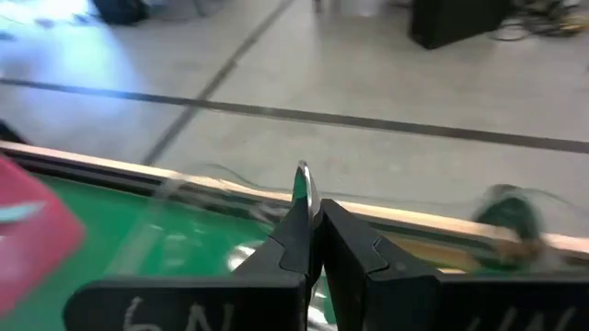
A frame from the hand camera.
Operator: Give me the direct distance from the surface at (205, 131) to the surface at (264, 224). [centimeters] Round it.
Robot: Roughly 153 cm.
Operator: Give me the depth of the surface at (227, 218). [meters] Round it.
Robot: 0.32 m from the camera.
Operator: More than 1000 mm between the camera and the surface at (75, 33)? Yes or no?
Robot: Yes.
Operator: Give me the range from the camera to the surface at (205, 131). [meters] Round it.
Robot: Roughly 1.73 m from the viewpoint.
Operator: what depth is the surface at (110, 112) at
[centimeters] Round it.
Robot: I'd say 200 cm.
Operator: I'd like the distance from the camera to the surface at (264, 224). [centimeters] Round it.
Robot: Maybe 30 cm.
